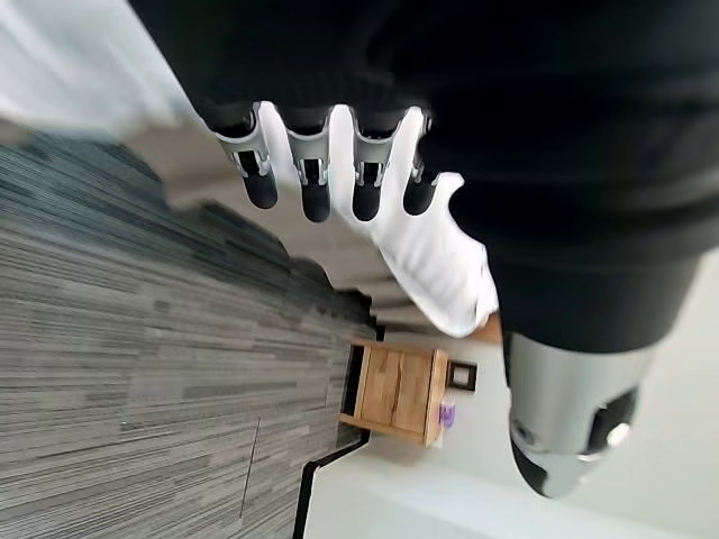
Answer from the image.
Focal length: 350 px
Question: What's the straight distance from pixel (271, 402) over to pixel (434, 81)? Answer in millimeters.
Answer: 985 mm

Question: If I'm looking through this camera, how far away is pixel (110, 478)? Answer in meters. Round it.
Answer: 0.59 m

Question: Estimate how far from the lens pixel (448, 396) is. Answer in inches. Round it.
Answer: 56 in

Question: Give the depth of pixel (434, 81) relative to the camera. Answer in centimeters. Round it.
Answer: 5 cm

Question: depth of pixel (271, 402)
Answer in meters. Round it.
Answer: 0.94 m

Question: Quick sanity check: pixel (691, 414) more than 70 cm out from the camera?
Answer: yes

